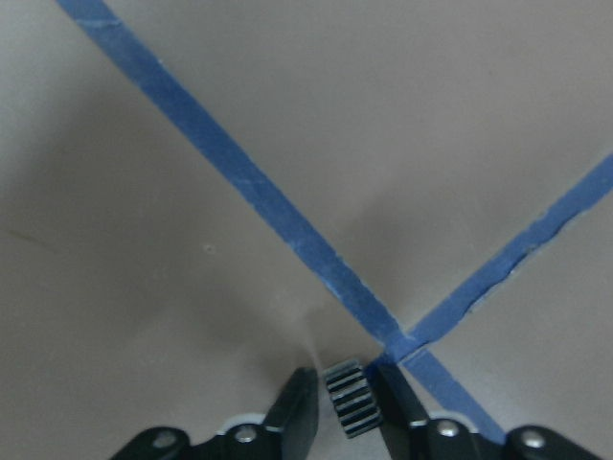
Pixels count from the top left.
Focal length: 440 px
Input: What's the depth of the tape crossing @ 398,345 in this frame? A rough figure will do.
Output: About 6 inches.
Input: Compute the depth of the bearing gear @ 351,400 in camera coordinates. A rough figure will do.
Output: About 6 inches.
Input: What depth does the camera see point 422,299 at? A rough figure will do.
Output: About 6 inches.
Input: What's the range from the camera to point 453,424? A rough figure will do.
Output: About 4 inches.
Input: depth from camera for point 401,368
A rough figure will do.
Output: About 6 inches.
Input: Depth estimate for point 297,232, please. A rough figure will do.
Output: About 6 inches.
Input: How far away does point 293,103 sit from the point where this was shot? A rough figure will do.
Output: About 5 inches.
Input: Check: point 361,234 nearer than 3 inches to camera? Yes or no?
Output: No.
